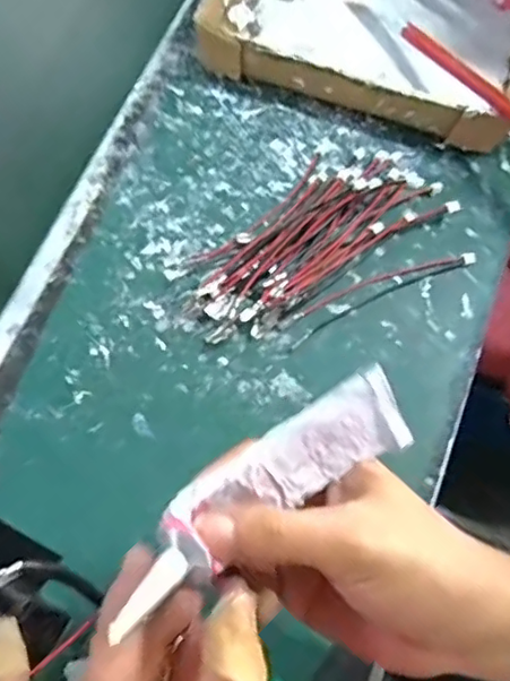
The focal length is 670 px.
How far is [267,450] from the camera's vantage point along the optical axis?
0.253 m

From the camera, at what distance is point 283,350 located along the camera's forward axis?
41.3 cm

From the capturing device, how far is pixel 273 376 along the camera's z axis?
407 mm

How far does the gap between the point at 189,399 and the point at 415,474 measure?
14.1cm

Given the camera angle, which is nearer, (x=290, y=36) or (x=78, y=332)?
(x=78, y=332)

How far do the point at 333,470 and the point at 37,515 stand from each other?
0.196 meters

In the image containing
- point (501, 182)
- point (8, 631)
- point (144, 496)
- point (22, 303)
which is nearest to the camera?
point (8, 631)

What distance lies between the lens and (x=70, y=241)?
0.439 m

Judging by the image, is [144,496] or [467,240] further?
[467,240]

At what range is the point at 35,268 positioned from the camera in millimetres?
431

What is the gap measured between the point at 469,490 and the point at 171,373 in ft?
2.351

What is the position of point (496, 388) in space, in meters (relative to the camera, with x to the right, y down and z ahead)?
(0.317, 0.064, 0.888)

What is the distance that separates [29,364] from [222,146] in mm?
201

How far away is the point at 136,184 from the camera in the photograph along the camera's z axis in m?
0.453

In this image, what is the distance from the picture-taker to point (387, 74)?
491 millimetres

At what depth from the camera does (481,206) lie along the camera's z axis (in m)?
0.458

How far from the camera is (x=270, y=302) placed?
1.362 feet

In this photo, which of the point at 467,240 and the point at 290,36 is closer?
the point at 467,240

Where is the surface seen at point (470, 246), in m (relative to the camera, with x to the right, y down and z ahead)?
(0.142, -0.062, 0.445)

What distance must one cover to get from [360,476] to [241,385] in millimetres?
146

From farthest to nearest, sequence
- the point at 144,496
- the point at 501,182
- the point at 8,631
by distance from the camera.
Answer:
the point at 501,182
the point at 144,496
the point at 8,631

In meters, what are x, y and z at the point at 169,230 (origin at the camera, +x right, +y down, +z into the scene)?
(-0.058, -0.073, 0.442)

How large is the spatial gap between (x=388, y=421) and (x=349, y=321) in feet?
0.560
